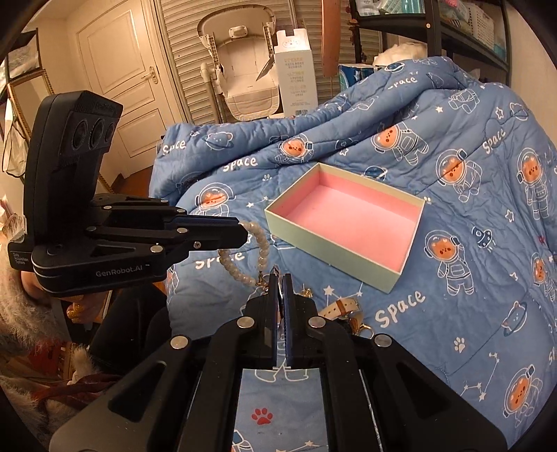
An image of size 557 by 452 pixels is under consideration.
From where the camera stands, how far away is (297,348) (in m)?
0.069

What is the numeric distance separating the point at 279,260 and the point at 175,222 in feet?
0.598

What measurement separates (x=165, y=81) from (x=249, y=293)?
216.8 cm

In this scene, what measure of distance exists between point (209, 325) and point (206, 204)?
23.2cm

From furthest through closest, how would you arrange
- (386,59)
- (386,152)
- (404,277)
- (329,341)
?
(386,59)
(386,152)
(404,277)
(329,341)

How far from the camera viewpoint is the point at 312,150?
42.2 cm

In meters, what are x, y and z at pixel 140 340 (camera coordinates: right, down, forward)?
(-0.247, 0.211, 0.285)

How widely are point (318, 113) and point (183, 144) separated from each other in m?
0.309

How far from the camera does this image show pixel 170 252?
10.6cm

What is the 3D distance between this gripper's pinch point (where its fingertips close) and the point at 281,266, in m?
0.160

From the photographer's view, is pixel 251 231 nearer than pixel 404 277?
Yes

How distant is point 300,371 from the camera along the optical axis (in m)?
0.186

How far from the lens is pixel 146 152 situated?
6.270 ft

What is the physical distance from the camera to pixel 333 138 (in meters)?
0.402

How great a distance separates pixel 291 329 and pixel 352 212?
0.294 metres

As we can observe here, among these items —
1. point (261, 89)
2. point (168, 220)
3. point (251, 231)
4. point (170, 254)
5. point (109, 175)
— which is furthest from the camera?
point (109, 175)

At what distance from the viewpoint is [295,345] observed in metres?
0.070

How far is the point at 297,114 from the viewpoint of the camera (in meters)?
0.633

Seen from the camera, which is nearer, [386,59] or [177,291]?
[177,291]

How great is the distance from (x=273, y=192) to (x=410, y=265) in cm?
26.4

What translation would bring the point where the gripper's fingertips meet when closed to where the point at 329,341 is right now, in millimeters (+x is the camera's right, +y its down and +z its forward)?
(17, 5, -63)

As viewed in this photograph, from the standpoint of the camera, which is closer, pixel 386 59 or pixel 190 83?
pixel 386 59

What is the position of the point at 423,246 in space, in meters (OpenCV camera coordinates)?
(0.220, 0.033, 0.269)

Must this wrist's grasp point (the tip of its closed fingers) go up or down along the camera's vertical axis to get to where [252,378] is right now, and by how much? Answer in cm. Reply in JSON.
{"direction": "down", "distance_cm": 12.7}

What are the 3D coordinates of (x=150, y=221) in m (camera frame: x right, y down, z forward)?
(-0.098, -0.002, 0.144)

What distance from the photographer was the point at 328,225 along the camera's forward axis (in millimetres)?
329

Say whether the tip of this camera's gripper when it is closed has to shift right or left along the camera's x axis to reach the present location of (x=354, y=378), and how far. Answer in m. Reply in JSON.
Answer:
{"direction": "right", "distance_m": 0.022}
